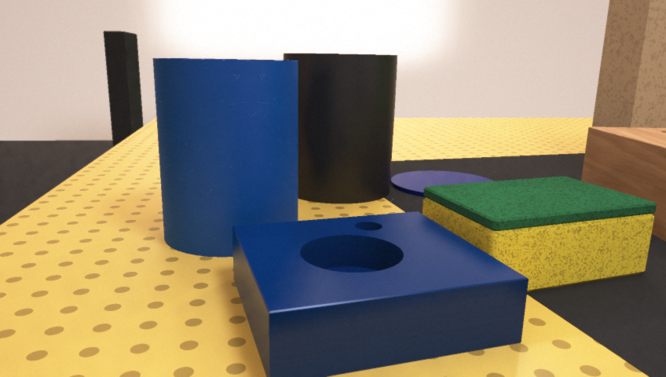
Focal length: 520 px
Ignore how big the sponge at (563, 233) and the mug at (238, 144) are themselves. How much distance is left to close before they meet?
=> Roughly 0.079 m.
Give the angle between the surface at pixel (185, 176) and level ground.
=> Roughly 90°.
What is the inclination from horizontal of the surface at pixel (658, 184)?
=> Roughly 90°.
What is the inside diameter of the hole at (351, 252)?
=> Roughly 0.046 m.
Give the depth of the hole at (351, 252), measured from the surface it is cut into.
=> Roughly 0.017 m.
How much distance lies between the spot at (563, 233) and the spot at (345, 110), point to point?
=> Roughly 0.190 m.
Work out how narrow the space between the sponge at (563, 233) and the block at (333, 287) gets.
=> Roughly 0.006 m.
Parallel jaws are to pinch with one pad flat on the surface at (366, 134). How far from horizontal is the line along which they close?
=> Roughly 1°.
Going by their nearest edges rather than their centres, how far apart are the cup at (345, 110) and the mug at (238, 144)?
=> Roughly 0.016 m.
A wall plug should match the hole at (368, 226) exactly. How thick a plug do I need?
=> Roughly 0.014 m.
